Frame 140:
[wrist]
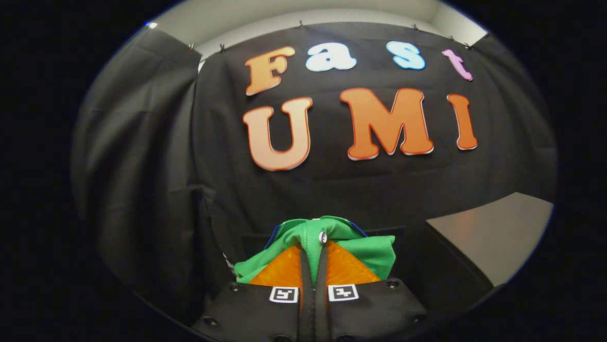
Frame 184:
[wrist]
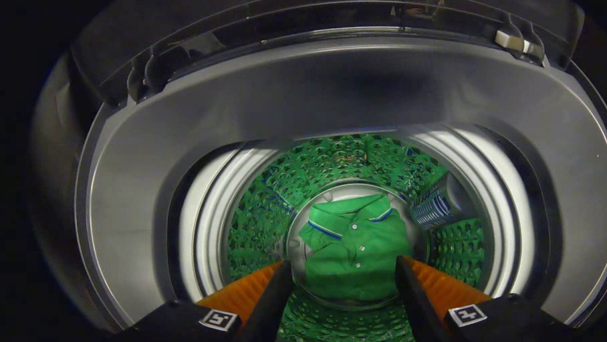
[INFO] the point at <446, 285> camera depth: 8.5 centimeters
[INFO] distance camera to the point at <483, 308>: 4.7 centimeters
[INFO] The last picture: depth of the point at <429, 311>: 6.5 centimeters
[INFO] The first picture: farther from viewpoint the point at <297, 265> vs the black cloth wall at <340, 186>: the black cloth wall at <340, 186>
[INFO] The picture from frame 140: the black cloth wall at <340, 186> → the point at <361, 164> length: 13.3 centimeters
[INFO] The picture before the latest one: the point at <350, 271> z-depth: 8.7 centimeters
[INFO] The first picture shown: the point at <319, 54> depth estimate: 66.8 centimeters
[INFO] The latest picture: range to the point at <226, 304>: 8.5 centimeters
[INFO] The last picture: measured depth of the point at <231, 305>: 8.5 centimeters
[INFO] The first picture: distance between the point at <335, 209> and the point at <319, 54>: 86.9 centimeters
